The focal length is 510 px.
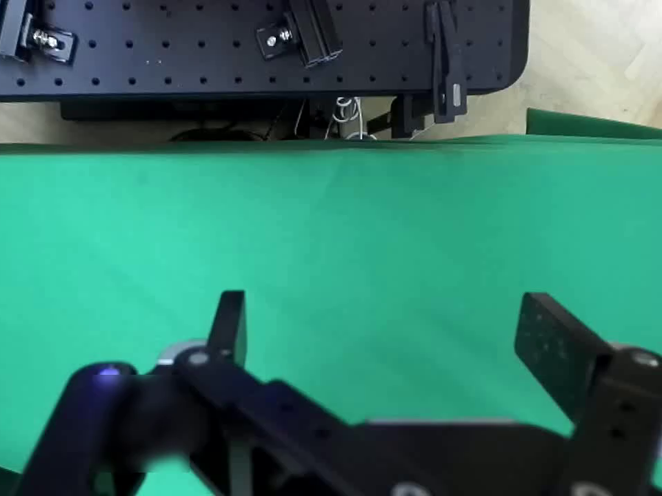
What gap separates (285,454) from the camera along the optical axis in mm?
81

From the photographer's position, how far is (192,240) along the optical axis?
0.452m

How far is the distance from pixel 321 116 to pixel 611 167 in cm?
71.9

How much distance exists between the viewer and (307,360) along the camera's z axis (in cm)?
49.3

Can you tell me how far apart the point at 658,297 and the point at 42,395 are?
0.619 metres

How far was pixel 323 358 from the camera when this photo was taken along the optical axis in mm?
496

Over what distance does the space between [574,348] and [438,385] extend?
41.0 cm

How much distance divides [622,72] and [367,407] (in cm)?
124.0

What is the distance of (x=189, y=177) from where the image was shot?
17.43 inches

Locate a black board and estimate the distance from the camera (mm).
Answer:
(143,72), 424 mm

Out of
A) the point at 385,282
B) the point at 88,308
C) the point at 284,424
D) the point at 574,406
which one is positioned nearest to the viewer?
the point at 284,424

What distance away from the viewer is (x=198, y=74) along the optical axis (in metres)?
0.434

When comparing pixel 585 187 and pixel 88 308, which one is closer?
pixel 88 308

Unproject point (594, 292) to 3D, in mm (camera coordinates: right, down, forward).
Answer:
(268, 46, 542)

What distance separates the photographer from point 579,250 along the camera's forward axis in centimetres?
53.0

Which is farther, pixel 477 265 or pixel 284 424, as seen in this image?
pixel 477 265

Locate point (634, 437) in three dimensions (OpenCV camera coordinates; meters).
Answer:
(0.050, 0.031, 0.088)

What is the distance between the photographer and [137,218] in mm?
440
